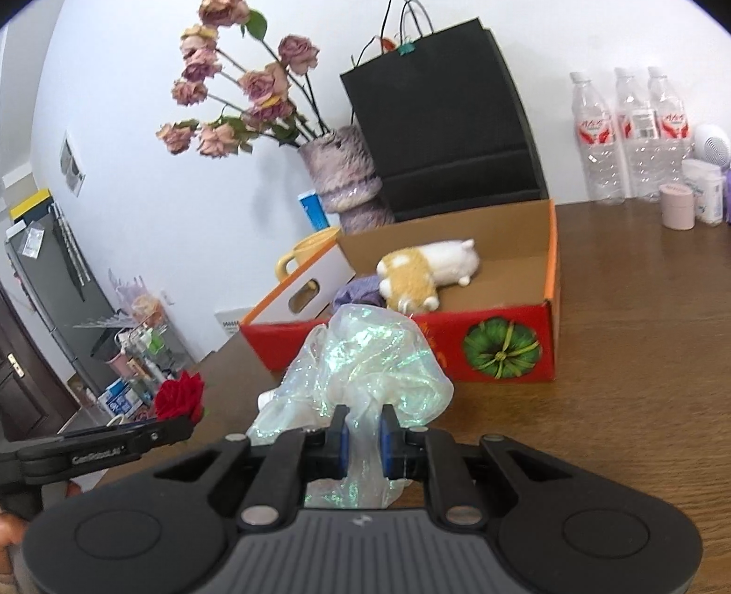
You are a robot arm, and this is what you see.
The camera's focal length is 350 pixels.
Of pixel (x=568, y=319) and pixel (x=256, y=494), the one with the larger depth is pixel (x=568, y=319).
Of pixel (x=648, y=419) and pixel (x=193, y=418), the one with the larger depth is pixel (x=193, y=418).
Of pixel (x=396, y=210) and pixel (x=193, y=299), the one with the larger depth is pixel (x=193, y=299).
The z-distance from the camera to pixel (x=440, y=383) is 14.3 centimeters.
Measured point to point, pixel (x=193, y=418) and pixel (x=193, y=299) are 131.5 centimeters apart.
